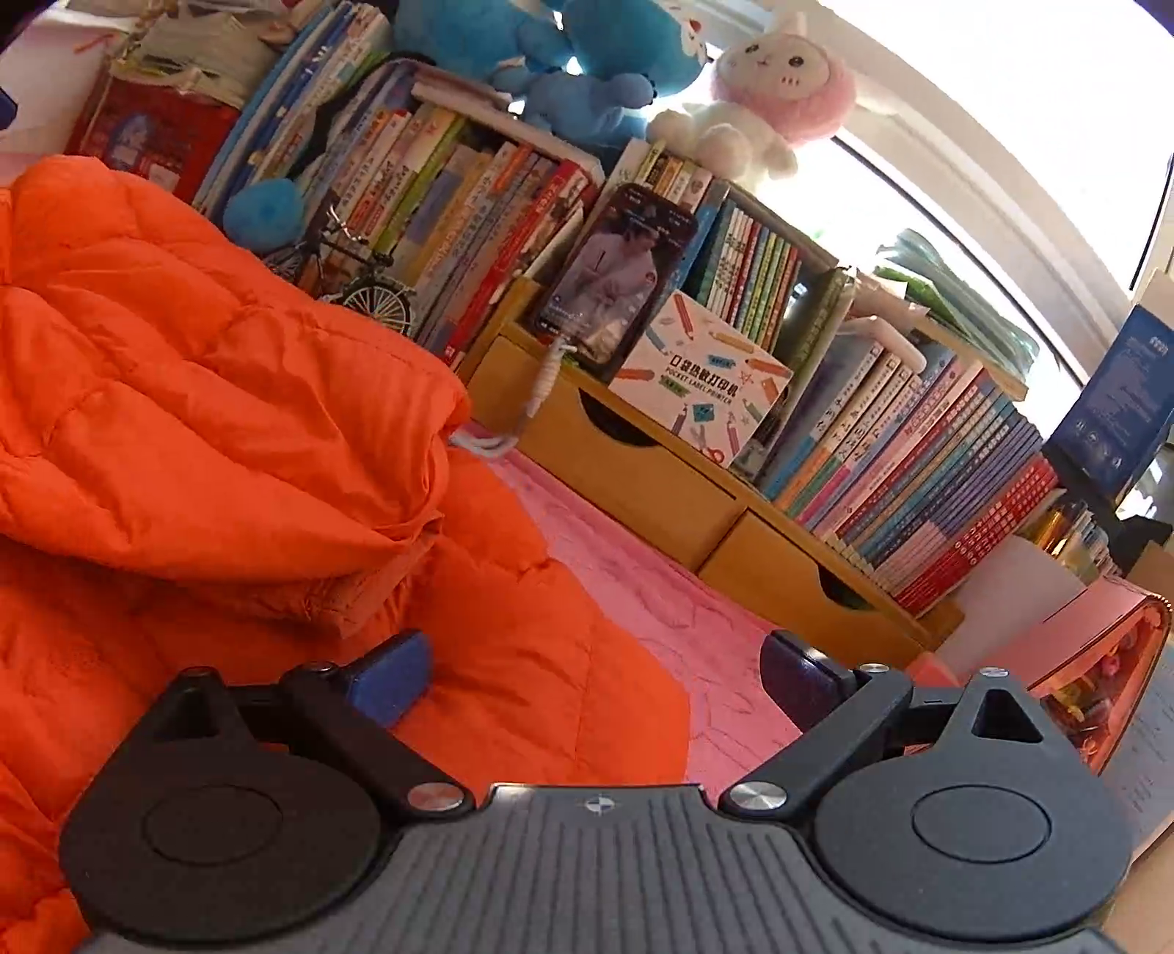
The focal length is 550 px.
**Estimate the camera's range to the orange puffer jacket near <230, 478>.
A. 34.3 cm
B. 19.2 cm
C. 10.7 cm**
C. 10.7 cm

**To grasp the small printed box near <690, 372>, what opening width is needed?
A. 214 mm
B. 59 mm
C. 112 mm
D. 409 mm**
C. 112 mm

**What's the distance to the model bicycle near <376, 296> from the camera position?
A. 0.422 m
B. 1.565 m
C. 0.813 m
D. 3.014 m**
A. 0.422 m

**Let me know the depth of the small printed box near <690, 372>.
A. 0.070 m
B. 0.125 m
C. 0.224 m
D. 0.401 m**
D. 0.401 m

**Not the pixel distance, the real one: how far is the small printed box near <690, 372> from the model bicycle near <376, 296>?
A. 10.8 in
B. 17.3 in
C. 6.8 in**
A. 10.8 in

